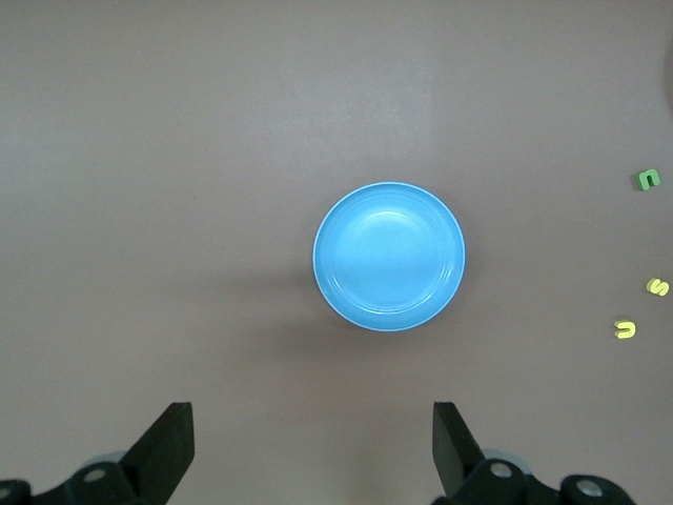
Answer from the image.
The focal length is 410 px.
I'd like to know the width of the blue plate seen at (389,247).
19.5cm.
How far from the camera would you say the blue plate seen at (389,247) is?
54.4cm.
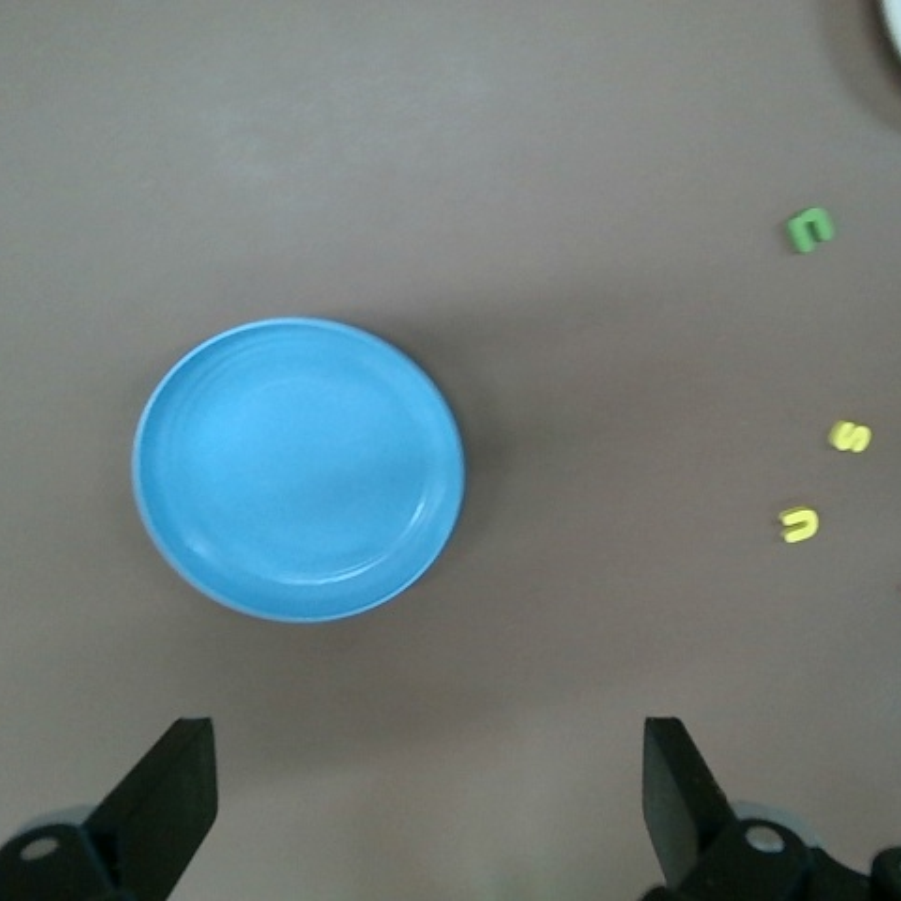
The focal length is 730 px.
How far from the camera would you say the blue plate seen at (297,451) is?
45.8cm.
